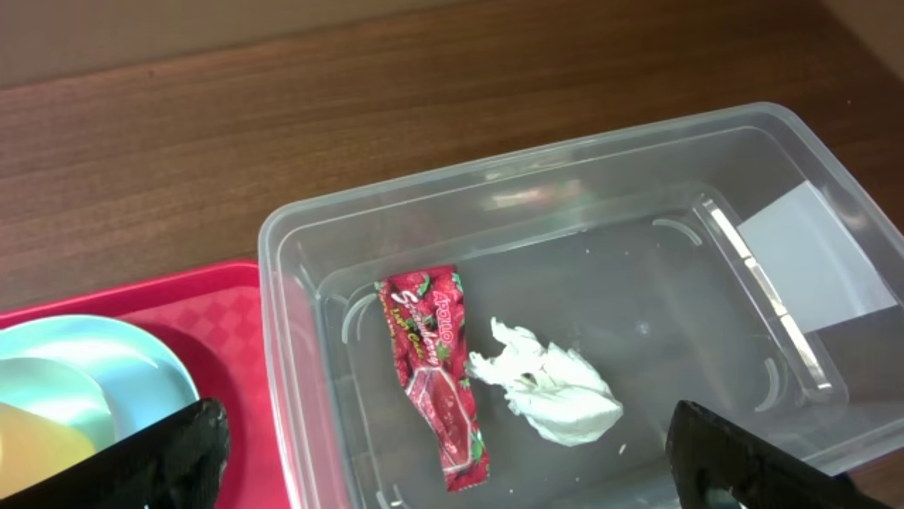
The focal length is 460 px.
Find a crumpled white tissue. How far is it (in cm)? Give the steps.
Position in the image: (550, 389)
Opposite edges: (515, 414), (572, 349)
Size in pixels = sqrt((572 - 515)^2 + (414 - 349)^2) = 86 px
Physical size ≈ 5.1 cm
Distance = focal length * physical size / size in pixels = 460 * 5.1 / 86 = 27.3 cm
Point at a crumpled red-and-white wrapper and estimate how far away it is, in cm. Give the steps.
Position in the image: (439, 369)
Opposite edges: (402, 388), (467, 373)
Size in pixels = sqrt((467 - 402)^2 + (388 - 373)^2) = 67 px
Physical size ≈ 4.0 cm
Distance = focal length * physical size / size in pixels = 460 * 4.0 / 67 = 27.5 cm
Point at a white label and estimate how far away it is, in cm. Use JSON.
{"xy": [811, 242], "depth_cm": 27.6}
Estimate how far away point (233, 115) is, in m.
0.379
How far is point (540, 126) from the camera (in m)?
0.390
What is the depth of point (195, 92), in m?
0.387
